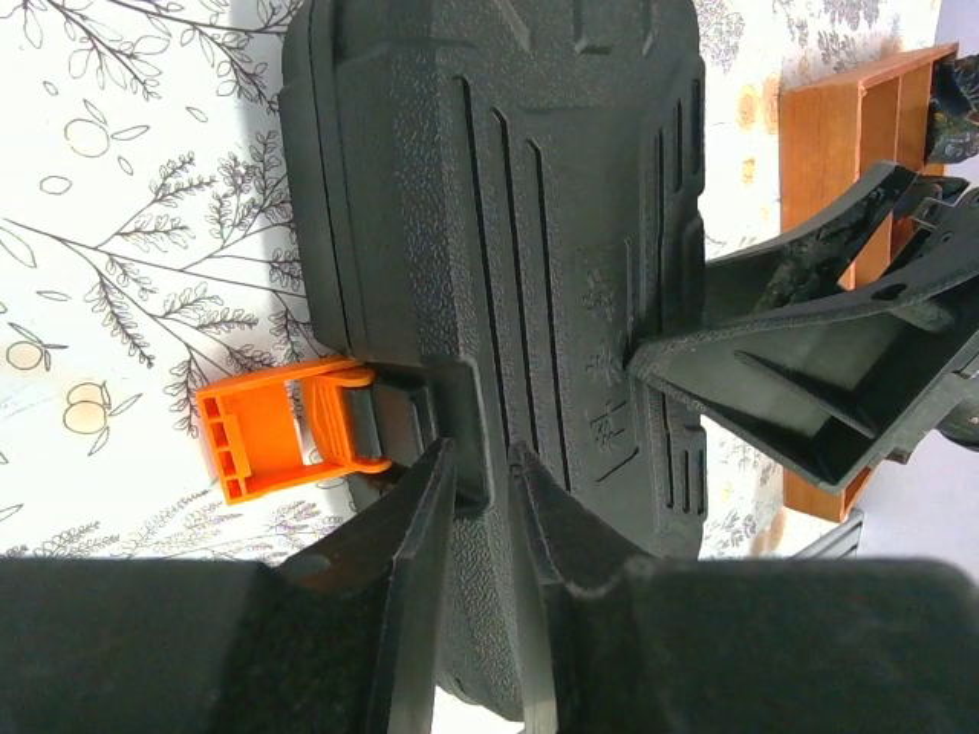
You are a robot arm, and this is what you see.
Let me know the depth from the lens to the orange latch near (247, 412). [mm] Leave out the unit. 171
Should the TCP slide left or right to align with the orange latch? left
